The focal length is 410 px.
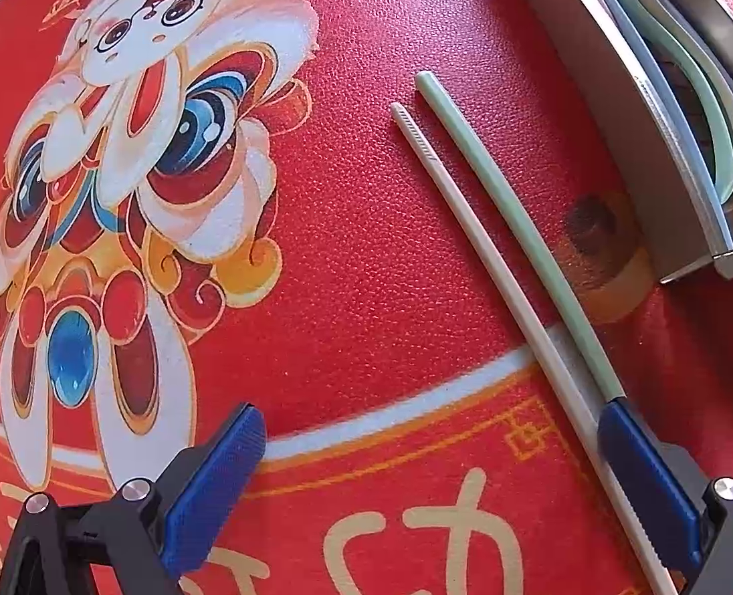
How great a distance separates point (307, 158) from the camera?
142 mm

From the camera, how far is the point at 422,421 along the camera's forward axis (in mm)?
118

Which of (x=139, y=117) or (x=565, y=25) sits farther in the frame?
(x=139, y=117)

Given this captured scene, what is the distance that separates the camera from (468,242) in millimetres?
128

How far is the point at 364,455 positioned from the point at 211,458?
47mm

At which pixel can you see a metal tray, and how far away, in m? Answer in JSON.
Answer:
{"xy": [572, 21], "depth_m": 0.116}

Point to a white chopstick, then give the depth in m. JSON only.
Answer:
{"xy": [485, 256], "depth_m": 0.125}

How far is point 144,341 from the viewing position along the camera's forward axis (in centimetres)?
13.5

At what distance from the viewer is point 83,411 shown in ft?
0.435

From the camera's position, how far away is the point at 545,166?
0.131 m

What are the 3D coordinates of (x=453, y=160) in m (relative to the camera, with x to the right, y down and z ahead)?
(0.029, -0.048, 0.135)

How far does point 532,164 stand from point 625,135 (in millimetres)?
36

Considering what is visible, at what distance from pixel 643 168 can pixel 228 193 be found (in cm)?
14.5

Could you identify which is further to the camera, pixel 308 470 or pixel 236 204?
pixel 236 204

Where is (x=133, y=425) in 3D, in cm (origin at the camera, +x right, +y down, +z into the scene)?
(-8.7, 4.6, 12.9)

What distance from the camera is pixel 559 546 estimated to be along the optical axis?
10.3 centimetres

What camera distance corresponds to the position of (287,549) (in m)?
0.114

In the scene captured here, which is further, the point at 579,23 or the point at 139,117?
the point at 139,117

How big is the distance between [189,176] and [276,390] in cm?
8.9

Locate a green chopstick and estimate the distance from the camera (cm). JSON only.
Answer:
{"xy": [517, 214], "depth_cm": 12.4}

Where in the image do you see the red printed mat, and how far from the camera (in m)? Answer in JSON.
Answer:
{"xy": [364, 276], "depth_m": 0.130}
